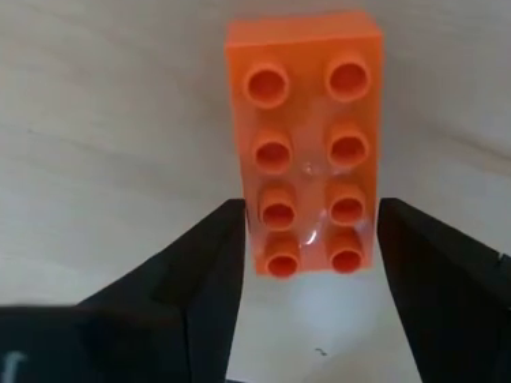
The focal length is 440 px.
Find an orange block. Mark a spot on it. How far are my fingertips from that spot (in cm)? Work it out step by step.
Where the fingertips would meet: at (311, 216), depth ≈ 10.9 cm
Orange block: at (304, 60), depth ≈ 8.6 cm
Forward = object depth - fingertip depth = 8.6 - 10.9 = -2.3 cm
Right of the fingertips ≈ -0.3 cm
Down from the fingertips ≈ -3.4 cm
Total distance = √(forward² + right² + down²) = √((-2.3)² + (-0.3)² + (-3.4)²) = 4.1 cm
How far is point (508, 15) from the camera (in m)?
0.099
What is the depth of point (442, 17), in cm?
9.9
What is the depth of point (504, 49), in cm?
10.3
